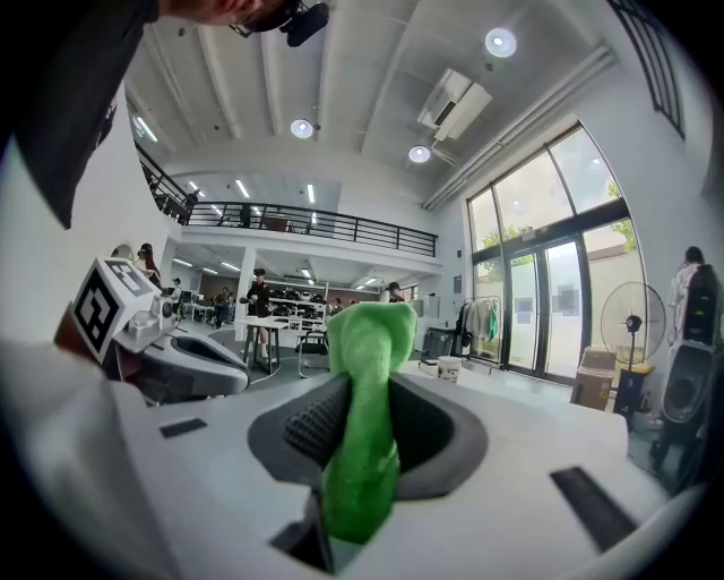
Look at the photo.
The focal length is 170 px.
Point x=329, y=244 appears at a camera distance of fourteen feet.
The segment joining point x=358, y=233 and point x=296, y=314 has a length of nine feet.
From the lens, point x=389, y=212 is about seventeen feet away.
Point x=437, y=304 is at a depth of sixteen feet.
